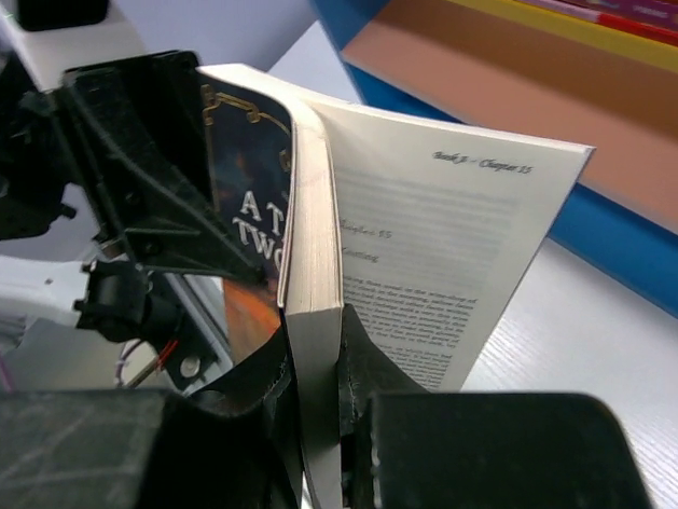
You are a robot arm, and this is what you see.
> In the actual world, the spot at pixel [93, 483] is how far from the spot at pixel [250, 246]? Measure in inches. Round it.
7 in
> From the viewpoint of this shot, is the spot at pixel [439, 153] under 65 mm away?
No
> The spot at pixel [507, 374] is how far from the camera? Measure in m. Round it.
0.41 m
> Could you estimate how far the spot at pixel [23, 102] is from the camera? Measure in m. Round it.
0.23 m
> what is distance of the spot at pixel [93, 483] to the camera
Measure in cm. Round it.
3 cm
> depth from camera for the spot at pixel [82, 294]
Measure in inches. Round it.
19 in
